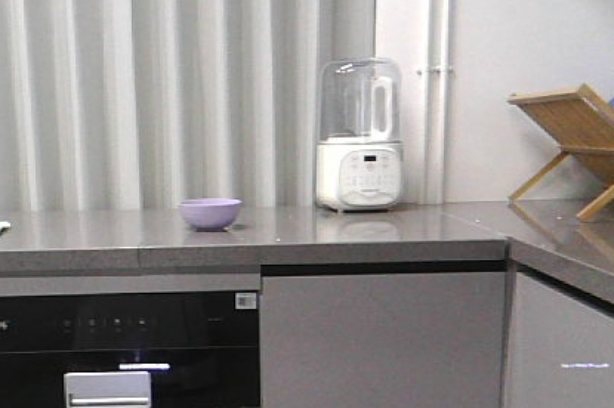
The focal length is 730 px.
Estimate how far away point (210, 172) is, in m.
1.984
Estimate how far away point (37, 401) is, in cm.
142.0
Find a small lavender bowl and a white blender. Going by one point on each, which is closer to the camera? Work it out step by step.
Small lavender bowl: at (207, 213), depth ≈ 149.6 cm
White blender: at (358, 121), depth ≈ 181.4 cm
Depths: 149.6 < 181.4
Answer: small lavender bowl
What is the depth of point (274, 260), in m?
1.356
